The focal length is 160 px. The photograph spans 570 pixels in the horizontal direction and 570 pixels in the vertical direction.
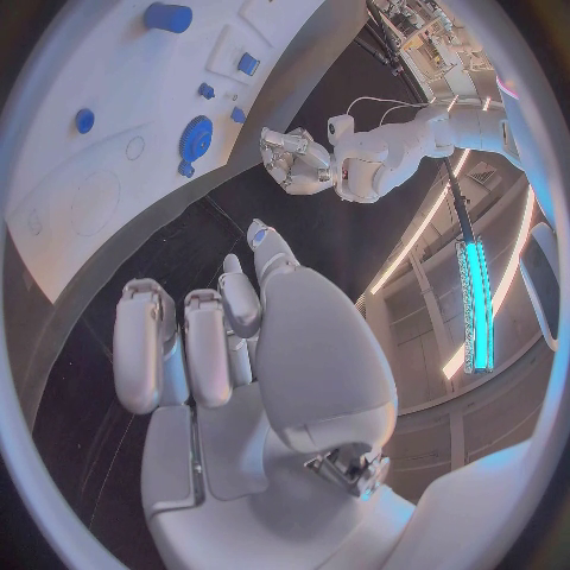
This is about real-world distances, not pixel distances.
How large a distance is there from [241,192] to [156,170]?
81.9 cm

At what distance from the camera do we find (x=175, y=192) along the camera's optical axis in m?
0.23

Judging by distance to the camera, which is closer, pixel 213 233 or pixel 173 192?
pixel 173 192

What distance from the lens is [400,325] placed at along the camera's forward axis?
2262 mm

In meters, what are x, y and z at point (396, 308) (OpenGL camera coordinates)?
(2.075, -0.338, -2.403)

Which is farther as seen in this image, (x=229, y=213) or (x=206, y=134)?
(x=229, y=213)

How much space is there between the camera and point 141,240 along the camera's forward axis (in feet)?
0.70

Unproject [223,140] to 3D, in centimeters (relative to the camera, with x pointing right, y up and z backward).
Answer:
(-11.2, 23.3, -26.4)

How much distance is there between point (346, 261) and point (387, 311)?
1980 millimetres

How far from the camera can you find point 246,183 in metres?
0.88

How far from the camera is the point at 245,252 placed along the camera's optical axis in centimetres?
94.7

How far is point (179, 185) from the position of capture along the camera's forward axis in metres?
0.23

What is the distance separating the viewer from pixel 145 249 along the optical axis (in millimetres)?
580

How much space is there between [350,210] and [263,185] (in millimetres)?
596

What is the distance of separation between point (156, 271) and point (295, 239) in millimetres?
841

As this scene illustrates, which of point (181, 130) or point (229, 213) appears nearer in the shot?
point (181, 130)

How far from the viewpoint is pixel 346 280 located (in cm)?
123.8

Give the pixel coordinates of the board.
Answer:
(71, 225)
